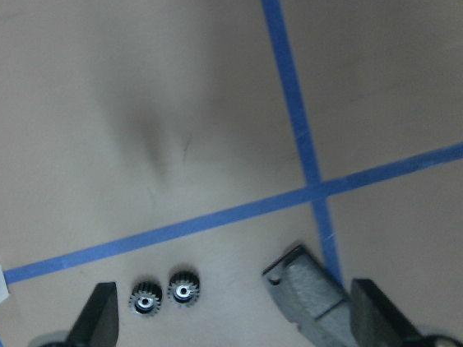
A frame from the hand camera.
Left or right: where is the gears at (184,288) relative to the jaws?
left
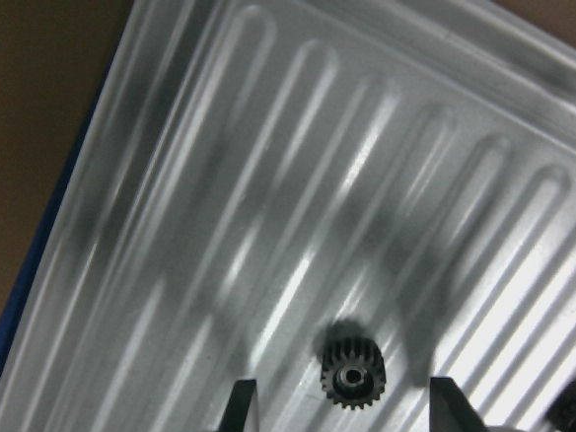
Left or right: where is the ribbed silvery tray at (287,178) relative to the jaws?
left
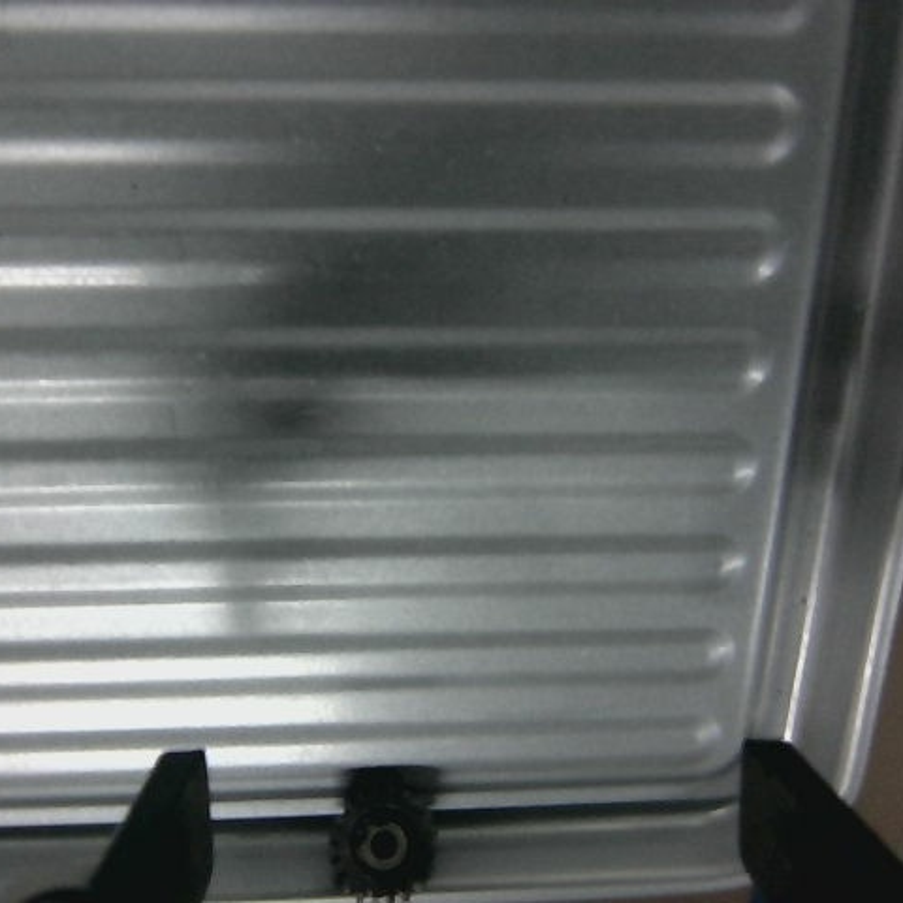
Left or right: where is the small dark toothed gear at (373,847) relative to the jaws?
left
